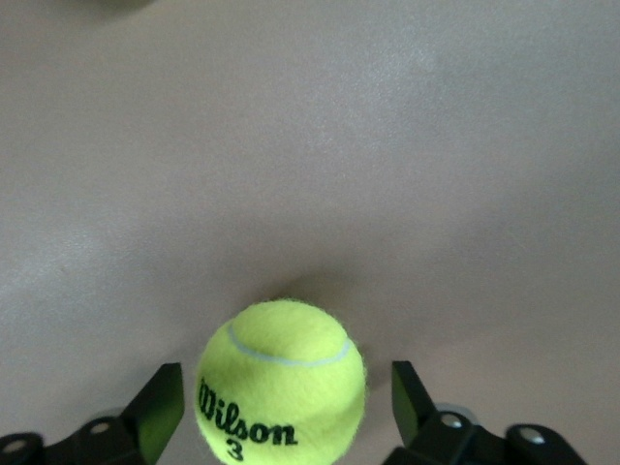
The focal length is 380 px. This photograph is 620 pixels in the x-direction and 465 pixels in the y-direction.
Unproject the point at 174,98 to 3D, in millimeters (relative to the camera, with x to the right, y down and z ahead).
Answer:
(-62, -61, 168)

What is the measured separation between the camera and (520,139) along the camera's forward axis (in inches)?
6.78

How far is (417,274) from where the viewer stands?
0.590 ft

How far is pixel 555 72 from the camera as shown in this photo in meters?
0.168

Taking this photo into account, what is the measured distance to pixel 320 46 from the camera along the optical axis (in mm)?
166

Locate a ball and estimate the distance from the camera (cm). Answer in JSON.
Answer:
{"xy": [283, 383], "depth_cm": 12.5}

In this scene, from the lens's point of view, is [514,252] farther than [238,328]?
Yes

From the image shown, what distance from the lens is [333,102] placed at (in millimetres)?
169

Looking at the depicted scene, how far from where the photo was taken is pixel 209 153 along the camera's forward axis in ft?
0.563

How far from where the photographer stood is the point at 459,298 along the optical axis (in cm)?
18.2

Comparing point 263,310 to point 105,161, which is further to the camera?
point 105,161

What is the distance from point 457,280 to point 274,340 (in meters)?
0.096

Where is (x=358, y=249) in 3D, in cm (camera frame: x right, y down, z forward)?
(2.2, 0.7, 17.8)

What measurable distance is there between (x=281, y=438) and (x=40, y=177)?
0.157 m

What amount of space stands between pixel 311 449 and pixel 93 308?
0.126 meters

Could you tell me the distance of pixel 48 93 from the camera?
0.168m

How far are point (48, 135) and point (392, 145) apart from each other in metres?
0.158
